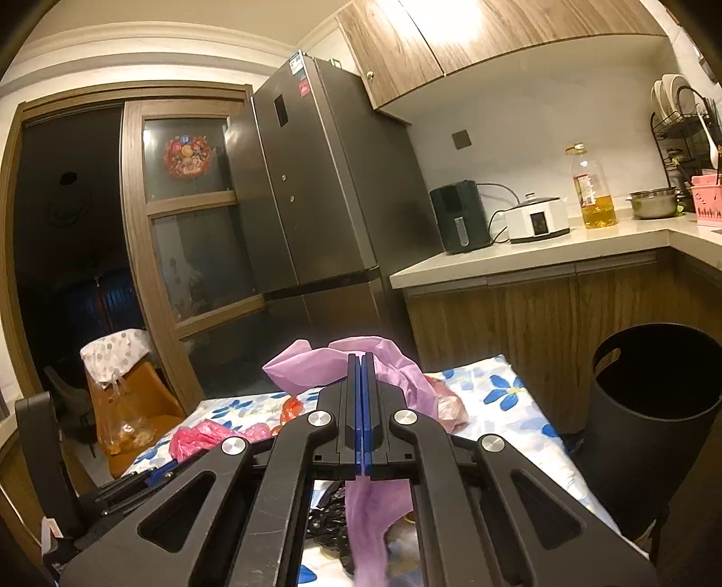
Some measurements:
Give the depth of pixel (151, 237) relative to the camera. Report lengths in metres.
The camera is 1.001 metres from pixel (151, 237).
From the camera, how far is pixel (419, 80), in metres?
About 0.877 metres.
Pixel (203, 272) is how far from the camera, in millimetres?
Looks like 1239 millimetres.
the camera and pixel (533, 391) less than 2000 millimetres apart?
Yes
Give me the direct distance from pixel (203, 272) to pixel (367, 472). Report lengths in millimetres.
I'd say 1418 millimetres.
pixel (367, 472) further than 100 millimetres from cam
No
